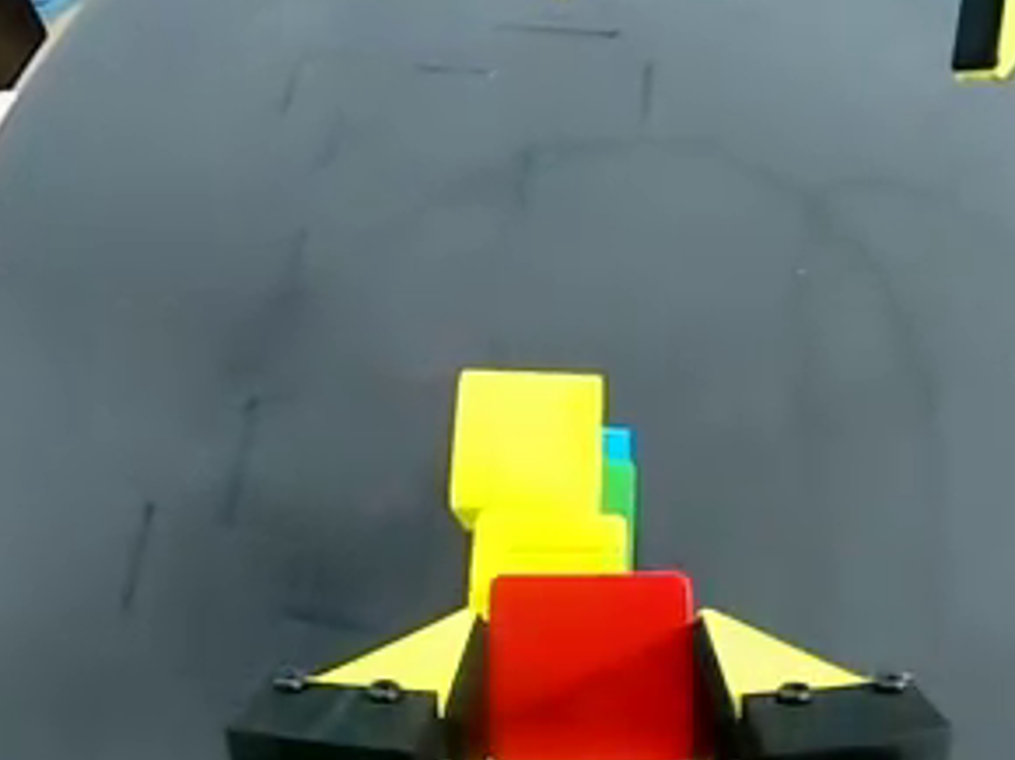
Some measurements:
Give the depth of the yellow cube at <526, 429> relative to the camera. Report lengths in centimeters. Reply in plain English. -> Looking through the camera, the yellow cube at <526, 429> is about 15.2 cm away.
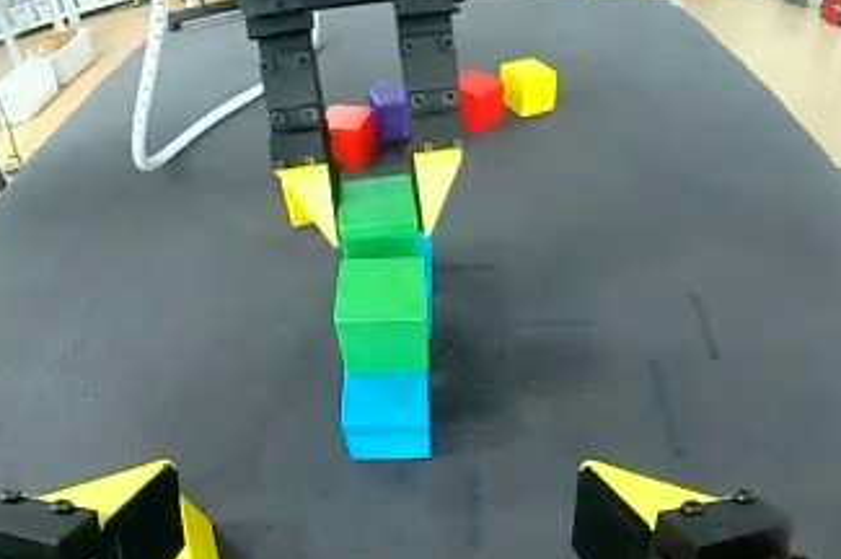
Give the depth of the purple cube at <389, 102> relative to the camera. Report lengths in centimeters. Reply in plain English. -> Looking through the camera, the purple cube at <389, 102> is about 33.9 cm away.
